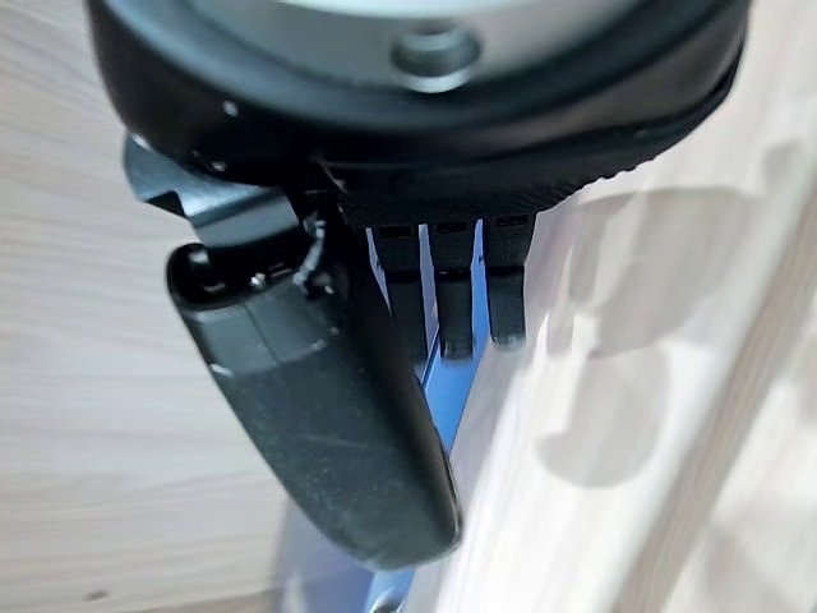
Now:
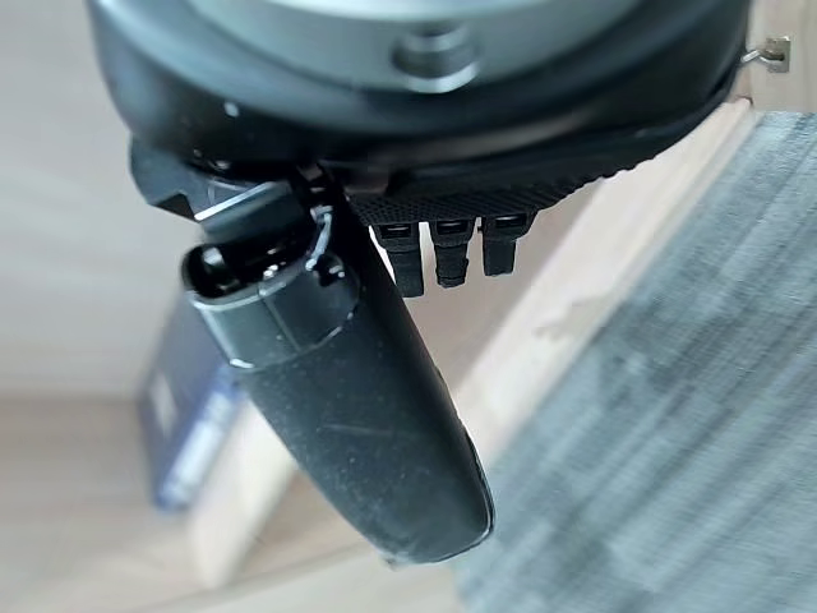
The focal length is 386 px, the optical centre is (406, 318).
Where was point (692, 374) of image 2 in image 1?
out of view
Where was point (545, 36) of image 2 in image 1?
on the gripper
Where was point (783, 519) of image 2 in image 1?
out of view
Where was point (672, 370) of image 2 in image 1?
out of view
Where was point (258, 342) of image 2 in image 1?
moved
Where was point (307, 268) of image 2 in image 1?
moved
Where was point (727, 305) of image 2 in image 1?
out of view
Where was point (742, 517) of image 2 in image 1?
out of view
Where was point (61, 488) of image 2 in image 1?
out of view
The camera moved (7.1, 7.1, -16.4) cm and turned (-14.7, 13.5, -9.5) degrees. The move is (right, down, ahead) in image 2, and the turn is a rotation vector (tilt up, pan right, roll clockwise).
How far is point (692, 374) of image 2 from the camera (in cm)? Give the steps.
In image 1: out of view, so can't triangulate
Depth by eye ≈ 53.2 cm
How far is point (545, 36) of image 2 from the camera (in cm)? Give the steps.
In image 1: it moves with the camera, so can't triangulate
Depth by eye ≈ 4.2 cm
